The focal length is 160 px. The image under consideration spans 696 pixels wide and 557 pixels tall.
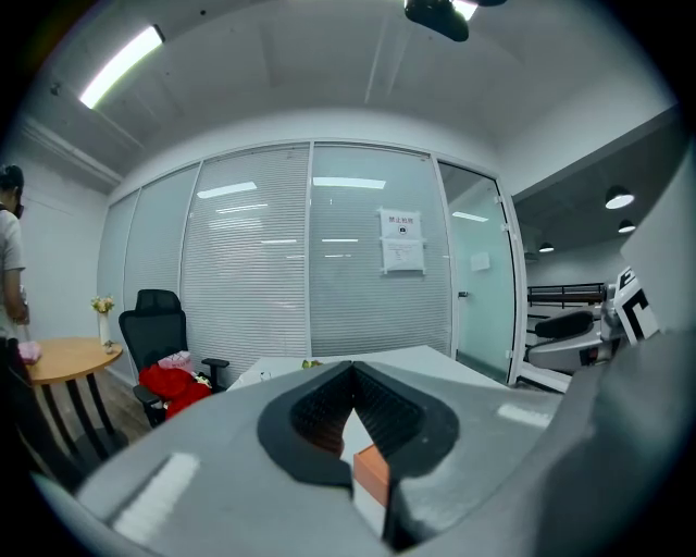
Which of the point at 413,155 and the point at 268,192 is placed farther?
the point at 413,155

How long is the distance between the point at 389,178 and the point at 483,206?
4.320 feet

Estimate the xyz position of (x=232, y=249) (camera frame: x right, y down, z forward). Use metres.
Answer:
(-0.836, -0.225, 1.011)

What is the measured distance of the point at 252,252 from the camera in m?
1.023

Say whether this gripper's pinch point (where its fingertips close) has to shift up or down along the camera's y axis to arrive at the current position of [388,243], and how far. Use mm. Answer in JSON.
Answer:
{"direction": "up", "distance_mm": 320}

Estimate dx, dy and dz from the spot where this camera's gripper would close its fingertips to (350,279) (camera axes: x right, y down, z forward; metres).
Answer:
(-0.004, -0.069, 0.968)

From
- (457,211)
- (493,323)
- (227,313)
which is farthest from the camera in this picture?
(457,211)

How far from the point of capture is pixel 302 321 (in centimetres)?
103.1

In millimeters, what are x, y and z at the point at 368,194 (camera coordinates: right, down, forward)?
(132, -642, 1121)

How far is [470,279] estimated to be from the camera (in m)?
1.889

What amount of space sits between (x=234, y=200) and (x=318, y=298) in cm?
99.3

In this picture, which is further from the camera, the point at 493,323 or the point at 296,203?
the point at 493,323

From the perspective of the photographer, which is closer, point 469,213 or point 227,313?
point 227,313

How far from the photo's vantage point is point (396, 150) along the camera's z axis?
1.175m

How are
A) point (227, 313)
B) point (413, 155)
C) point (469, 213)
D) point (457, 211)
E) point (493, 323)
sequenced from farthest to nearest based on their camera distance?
point (457, 211), point (469, 213), point (493, 323), point (413, 155), point (227, 313)

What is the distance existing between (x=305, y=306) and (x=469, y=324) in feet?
7.058

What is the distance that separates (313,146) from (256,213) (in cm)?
71.9

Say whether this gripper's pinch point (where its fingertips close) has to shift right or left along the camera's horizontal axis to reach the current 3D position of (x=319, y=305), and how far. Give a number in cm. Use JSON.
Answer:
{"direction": "left", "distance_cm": 20.9}

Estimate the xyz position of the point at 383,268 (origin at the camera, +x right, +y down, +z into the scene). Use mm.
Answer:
(226, -90, 1103)

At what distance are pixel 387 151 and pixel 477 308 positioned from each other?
6.713 ft

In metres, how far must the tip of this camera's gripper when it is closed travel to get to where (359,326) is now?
0.991

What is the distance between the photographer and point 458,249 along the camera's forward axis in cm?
204.1

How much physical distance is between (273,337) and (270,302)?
0.235m

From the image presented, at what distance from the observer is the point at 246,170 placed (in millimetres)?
1050

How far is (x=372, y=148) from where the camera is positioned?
1.153 meters

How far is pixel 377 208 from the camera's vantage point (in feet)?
3.682

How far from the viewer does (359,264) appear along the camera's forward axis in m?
1.089
